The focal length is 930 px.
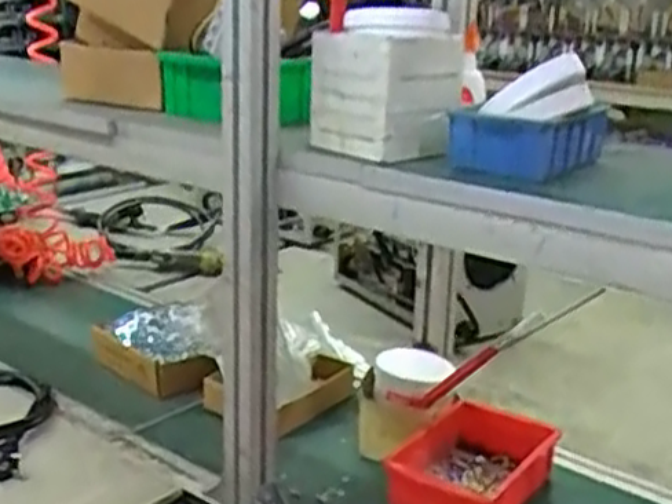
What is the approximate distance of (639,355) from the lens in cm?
142.5

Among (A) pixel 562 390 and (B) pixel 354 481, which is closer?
(B) pixel 354 481

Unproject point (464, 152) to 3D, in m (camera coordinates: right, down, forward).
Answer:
(0.111, -0.086, 0.809)

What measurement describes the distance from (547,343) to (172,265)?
0.738 metres

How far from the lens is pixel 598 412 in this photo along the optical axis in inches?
49.32

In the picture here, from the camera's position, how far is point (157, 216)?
78.18 inches

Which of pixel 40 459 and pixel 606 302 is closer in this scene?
pixel 40 459

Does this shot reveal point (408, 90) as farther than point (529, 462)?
No

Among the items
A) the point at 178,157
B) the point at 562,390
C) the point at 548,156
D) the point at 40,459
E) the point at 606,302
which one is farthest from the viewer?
the point at 606,302

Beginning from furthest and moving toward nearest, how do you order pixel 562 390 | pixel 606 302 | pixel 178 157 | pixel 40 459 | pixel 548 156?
pixel 606 302 → pixel 562 390 → pixel 40 459 → pixel 178 157 → pixel 548 156

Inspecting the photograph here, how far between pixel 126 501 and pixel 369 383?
0.322 meters

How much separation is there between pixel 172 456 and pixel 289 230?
872mm

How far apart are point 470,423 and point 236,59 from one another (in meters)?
0.510

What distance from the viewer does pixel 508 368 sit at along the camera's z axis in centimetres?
140.9

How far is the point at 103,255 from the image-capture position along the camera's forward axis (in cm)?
177.8

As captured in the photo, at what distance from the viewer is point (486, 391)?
127.4 centimetres

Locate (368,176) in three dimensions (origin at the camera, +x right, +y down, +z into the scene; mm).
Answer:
(30, -69, 851)

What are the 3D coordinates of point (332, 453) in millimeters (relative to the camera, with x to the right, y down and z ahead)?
(-4, 250, 1151)

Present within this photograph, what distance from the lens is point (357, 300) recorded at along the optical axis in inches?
67.62

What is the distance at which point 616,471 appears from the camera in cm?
110.8

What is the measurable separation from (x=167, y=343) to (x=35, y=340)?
25.4 cm

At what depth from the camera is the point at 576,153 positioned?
822 mm

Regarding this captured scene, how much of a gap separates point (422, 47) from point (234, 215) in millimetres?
257
